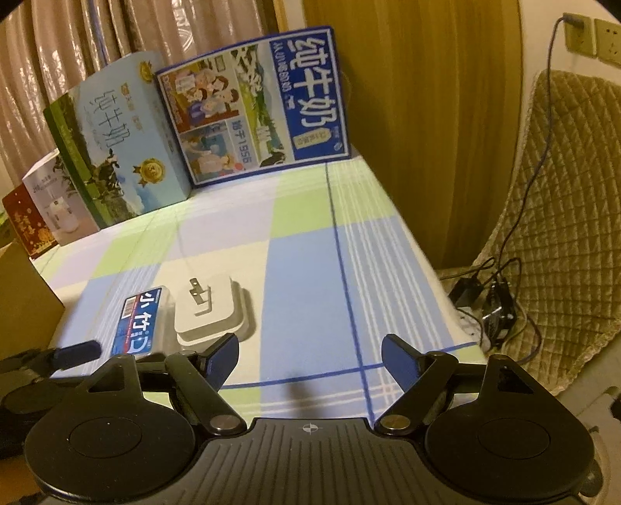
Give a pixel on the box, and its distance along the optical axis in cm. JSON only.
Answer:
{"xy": [136, 328], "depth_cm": 22.0}

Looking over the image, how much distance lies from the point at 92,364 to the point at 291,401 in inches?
8.77

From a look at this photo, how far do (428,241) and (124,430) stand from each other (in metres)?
0.789

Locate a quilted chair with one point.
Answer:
(562,217)

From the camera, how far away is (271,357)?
8.69 inches

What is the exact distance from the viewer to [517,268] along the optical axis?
0.538 m

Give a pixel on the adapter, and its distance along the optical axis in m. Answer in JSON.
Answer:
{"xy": [211, 310], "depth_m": 0.227}

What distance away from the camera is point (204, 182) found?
475 millimetres

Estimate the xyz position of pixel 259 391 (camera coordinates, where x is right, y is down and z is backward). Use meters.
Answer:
(-0.037, 0.091, -0.200)

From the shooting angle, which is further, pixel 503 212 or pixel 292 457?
pixel 503 212

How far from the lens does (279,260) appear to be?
0.303 m

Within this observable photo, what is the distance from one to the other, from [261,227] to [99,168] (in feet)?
1.062

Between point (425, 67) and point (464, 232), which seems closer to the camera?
point (425, 67)

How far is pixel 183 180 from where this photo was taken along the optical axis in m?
0.446

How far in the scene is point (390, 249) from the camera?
0.936 feet

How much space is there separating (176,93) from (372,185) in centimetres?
34.0

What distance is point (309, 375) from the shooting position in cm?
20.4

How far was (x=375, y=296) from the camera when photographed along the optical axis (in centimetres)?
24.7

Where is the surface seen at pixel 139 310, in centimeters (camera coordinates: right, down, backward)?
(-16.0, 3.9, -23.7)
